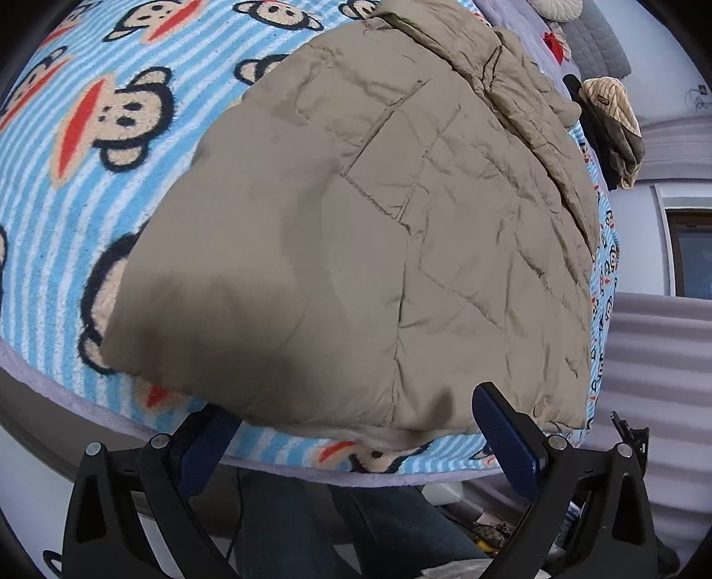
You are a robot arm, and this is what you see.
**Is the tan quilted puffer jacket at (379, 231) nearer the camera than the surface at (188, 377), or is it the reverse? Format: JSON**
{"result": "surface at (188, 377)"}

